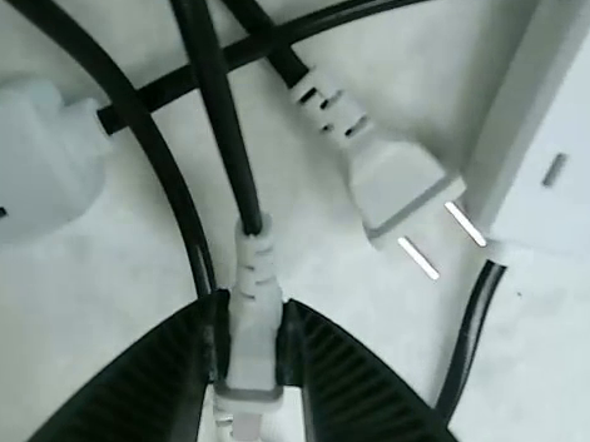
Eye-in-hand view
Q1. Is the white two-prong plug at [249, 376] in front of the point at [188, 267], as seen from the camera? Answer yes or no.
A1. Yes

